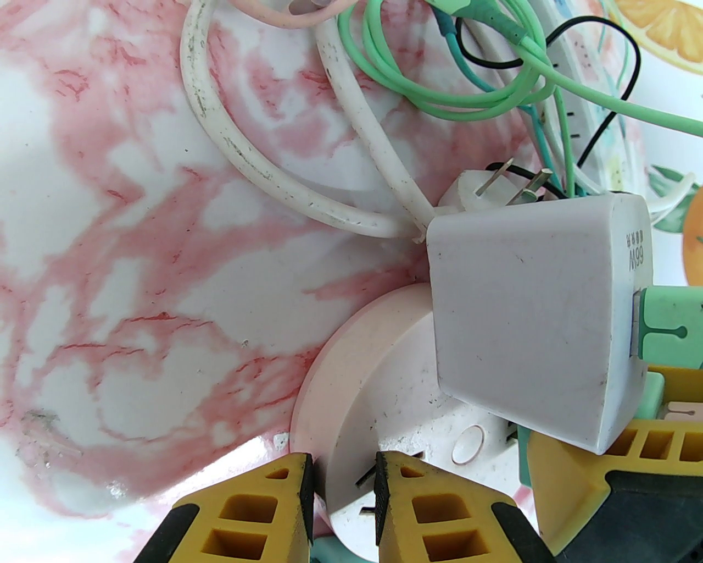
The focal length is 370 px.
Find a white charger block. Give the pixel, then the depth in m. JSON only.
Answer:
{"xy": [528, 320], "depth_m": 0.061}

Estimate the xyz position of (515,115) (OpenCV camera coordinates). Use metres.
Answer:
(0.087, -0.083, 0.154)

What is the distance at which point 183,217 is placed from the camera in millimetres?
86

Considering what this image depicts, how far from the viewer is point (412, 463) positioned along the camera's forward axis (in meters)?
0.08

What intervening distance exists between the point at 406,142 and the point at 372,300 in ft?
0.18

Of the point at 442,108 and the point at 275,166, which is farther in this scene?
the point at 442,108

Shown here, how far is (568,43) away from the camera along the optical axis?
0.14 meters

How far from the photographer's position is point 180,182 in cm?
8.4

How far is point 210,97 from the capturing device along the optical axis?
8.4cm

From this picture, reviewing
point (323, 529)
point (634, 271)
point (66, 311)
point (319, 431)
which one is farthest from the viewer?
point (323, 529)

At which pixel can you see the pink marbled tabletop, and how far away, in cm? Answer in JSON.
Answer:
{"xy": [109, 219], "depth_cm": 7.6}

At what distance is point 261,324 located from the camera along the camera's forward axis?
0.10 m

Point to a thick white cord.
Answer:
[230, 148]

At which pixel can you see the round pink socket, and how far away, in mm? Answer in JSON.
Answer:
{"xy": [385, 385], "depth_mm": 91}

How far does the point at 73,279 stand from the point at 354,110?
0.09m

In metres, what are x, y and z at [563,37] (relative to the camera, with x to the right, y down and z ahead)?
(0.120, -0.132, 0.134)

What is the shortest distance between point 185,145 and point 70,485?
0.10m

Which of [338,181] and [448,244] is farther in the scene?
[338,181]

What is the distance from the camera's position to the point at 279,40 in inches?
3.62

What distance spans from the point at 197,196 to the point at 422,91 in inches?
3.09

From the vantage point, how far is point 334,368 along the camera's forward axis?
99 mm
